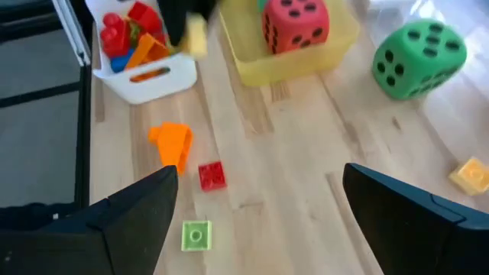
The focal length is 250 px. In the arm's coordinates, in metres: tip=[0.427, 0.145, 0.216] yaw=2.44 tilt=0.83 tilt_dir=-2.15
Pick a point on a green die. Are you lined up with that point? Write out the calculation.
Green die: pixel (422, 53)
Spot straight below the gripper: (274, 230)
Error right in the picture ≈ 0.194 m
Error up in the picture ≈ 0.198 m
Picture right, in the arm's axes = (cos(yaw), sin(yaw)) = (cos(2.44), sin(2.44)) = (-0.764, 0.645)
Picture up, in the arm's axes = (-sin(yaw), cos(yaw)) = (-0.645, -0.764)
Move = error right × picture right + error up × picture up = 0.194 × (-0.764, 0.645) + 0.198 × (-0.645, -0.764) = (-0.276, -0.026) m
Goal = tip + move = (0.427, 0.145) + (-0.276, -0.026) = (0.151, 0.119) m
Length of the move = √((-0.276)² + (-0.026)²) = 0.277 m
Lined up (within 0.02 m)? 0.277 ≥ 0.02, so no
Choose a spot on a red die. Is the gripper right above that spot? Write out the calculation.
Red die: pixel (294, 18)
Spot straight below the gripper: (274, 230)
Error right in the picture ≈ 0.042 m
Error up in the picture ≈ 0.267 m
Picture right, in the arm's axes = (cos(yaw), sin(yaw)) = (cos(2.44), sin(2.44)) = (-0.764, 0.645)
Picture up, in the arm's axes = (-sin(yaw), cos(yaw)) = (-0.645, -0.764)
Move = error right × picture right + error up × picture up = 0.042 × (-0.764, 0.645) + 0.267 × (-0.645, -0.764) = (-0.204, -0.177) m
Goal = tip + move = (0.427, 0.145) + (-0.204, -0.177) = (0.223, -0.032) m
Length of the move = √((-0.204)² + (-0.177)²) = 0.270 m
Lined up (within 0.02 m)? 0.270 ≥ 0.02, so no
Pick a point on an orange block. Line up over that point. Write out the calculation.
Orange block: pixel (172, 136)
Spot straight below the gripper: (274, 230)
Error right in the picture ≈ -0.131 m
Error up in the picture ≈ 0.116 m
Picture right, in the arm's axes = (cos(yaw), sin(yaw)) = (cos(2.44), sin(2.44)) = (-0.764, 0.645)
Picture up, in the arm's axes = (-sin(yaw), cos(yaw)) = (-0.645, -0.764)
Move = error right × picture right + error up × picture up = -0.131 × (-0.764, 0.645) + 0.116 × (-0.645, -0.764) = (0.025, -0.173) m
Goal = tip + move = (0.427, 0.145) + (0.025, -0.173) = (0.452, -0.028) m
Length of the move = √(0.025² + (-0.173)²) = 0.175 m
Lined up to begin with (within 0.02 m)? 0.175 ≥ 0.02, so no
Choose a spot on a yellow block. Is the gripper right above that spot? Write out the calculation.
Yellow block: pixel (469, 176)
Spot straight below the gripper: (274, 230)
Error right in the picture ≈ 0.237 m
Error up in the picture ≈ 0.059 m
Picture right, in the arm's axes = (cos(yaw), sin(yaw)) = (cos(2.44), sin(2.44)) = (-0.764, 0.645)
Picture up, in the arm's axes = (-sin(yaw), cos(yaw)) = (-0.645, -0.764)
Move = error right × picture right + error up × picture up = 0.237 × (-0.764, 0.645) + 0.059 × (-0.645, -0.764) = (-0.219, 0.108) m
Goal = tip + move = (0.427, 0.145) + (-0.219, 0.108) = (0.208, 0.253) m
Length of the move = √((-0.219)² + 0.108²) = 0.244 m
Lined up (within 0.02 m)? 0.244 ≥ 0.02, so no
